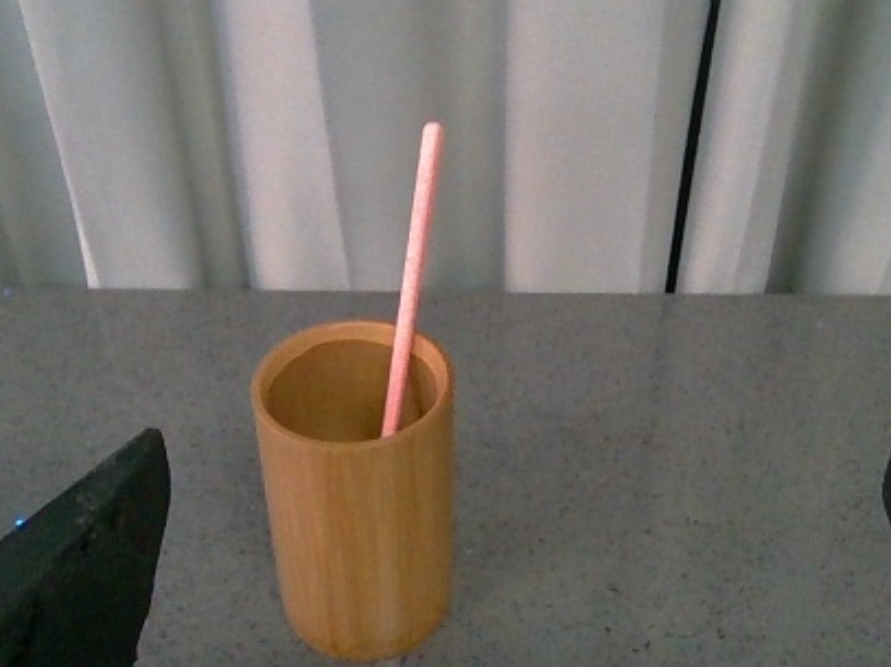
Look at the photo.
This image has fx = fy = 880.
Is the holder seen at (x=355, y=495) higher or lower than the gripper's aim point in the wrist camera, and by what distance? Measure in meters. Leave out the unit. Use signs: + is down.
+0.172
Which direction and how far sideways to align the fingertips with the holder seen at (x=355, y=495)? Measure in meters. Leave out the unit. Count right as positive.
-0.040
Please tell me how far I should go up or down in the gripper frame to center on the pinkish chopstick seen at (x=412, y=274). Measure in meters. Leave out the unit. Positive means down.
+0.119
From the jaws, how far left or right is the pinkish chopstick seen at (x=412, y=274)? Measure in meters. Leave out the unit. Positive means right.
-0.020
